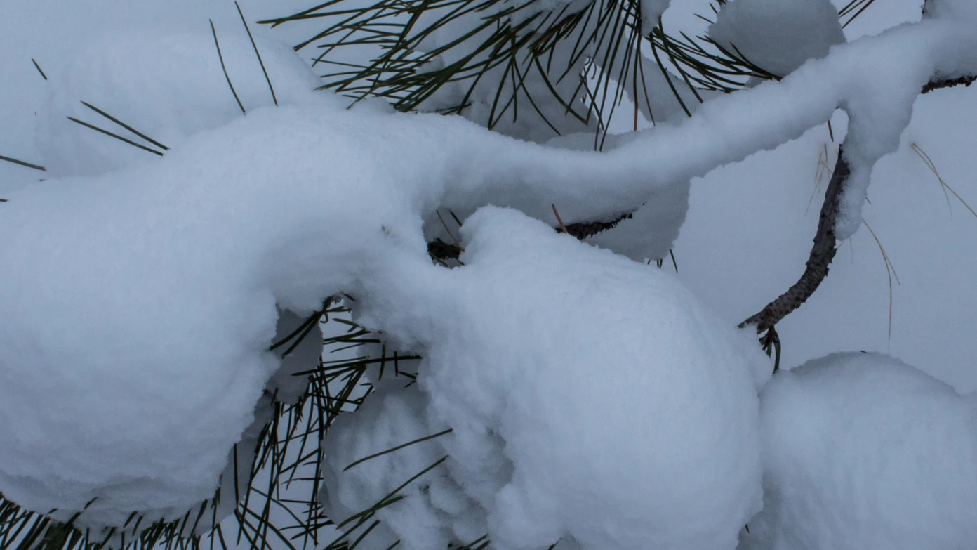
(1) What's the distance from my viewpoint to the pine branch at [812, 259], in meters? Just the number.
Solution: 0.651
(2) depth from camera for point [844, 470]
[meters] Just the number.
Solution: 0.584
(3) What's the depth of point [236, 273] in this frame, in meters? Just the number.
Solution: 0.506
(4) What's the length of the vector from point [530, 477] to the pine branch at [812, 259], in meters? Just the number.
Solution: 0.210
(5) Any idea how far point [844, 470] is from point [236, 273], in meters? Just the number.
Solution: 0.285
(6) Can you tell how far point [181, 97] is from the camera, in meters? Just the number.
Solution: 0.587
